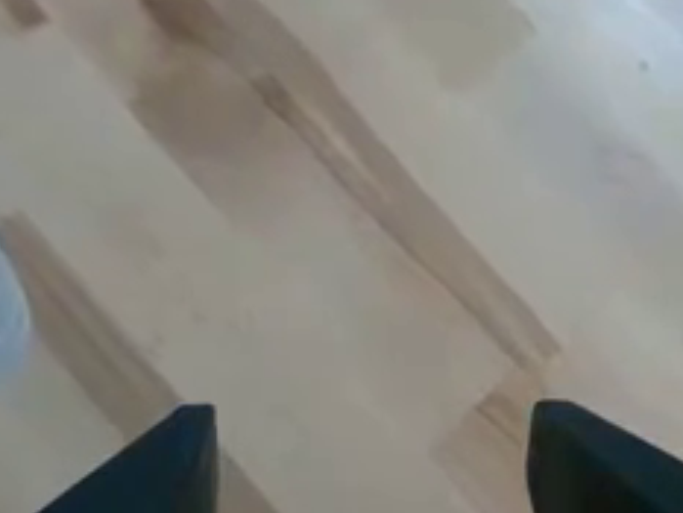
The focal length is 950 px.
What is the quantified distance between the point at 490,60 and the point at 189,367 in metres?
0.15

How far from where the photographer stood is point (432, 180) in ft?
1.00

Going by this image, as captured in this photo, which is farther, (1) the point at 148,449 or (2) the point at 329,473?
(2) the point at 329,473

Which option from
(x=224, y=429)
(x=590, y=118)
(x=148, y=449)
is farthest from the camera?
(x=590, y=118)

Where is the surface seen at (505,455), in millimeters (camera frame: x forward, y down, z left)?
(280, 59, -48)

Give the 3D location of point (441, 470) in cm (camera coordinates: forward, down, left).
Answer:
(27.4, 6.2, -2.8)

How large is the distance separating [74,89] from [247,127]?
53mm

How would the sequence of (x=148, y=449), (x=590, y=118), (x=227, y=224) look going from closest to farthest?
(x=148, y=449) < (x=227, y=224) < (x=590, y=118)

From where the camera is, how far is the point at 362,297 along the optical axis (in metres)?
0.28

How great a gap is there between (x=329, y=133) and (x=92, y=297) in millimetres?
90

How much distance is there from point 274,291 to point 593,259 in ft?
0.35

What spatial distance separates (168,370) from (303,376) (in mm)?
38

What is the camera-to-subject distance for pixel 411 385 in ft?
0.92

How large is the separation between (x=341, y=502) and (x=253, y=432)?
31 millimetres

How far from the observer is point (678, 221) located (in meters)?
0.32

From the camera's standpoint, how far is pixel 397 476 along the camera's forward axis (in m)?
0.27

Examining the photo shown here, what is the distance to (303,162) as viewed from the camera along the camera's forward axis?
0.29 meters

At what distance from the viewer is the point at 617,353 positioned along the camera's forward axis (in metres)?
0.30

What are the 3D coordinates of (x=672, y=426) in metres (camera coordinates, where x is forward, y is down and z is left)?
(0.297, 0.053, -0.102)

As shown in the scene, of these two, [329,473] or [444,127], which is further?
[444,127]

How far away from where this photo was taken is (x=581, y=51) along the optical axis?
1.101 ft

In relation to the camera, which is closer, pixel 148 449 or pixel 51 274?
pixel 148 449

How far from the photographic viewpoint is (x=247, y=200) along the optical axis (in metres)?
0.29
